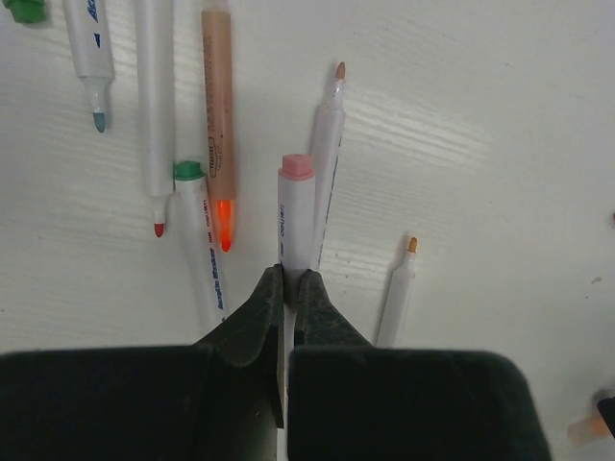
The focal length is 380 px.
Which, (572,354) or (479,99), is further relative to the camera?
(572,354)

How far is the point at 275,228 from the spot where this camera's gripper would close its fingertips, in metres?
0.042

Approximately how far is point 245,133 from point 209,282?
7.3 centimetres

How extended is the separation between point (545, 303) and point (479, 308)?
0.049 metres

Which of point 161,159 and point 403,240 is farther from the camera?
point 403,240

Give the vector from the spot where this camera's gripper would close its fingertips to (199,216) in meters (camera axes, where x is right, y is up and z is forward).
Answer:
(-0.044, 0.025, 0.021)

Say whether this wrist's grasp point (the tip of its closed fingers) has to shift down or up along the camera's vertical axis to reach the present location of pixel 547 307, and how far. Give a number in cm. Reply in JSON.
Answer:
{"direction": "down", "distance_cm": 3.1}

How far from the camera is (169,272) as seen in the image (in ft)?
0.588

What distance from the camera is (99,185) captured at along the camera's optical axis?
161 mm

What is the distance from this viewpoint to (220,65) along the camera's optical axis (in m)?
0.153

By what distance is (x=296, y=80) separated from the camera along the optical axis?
0.545ft

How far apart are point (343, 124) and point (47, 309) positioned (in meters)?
0.162

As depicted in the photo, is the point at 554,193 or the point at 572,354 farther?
the point at 572,354

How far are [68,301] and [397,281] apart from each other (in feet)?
0.540

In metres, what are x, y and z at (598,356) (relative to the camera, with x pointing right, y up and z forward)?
(0.208, -0.088, 0.269)

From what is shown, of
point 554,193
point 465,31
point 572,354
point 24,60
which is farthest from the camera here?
point 572,354

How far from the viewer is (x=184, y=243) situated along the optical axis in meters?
0.176

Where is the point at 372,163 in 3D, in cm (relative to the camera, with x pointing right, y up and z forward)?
(3.1, 3.6, 18.6)

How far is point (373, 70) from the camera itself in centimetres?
17.2

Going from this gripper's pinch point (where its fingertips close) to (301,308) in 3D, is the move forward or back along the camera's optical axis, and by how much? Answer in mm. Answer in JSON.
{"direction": "back", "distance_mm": 49}

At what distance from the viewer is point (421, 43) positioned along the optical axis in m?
0.174

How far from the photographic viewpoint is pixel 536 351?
25.3 cm

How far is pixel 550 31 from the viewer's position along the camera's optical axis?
18.6cm

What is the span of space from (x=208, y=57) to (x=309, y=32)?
0.148 feet

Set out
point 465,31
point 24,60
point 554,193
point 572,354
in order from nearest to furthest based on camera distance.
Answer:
point 24,60
point 465,31
point 554,193
point 572,354

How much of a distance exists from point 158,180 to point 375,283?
0.402ft

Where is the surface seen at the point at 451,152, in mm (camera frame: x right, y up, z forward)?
(73, 43, 194)
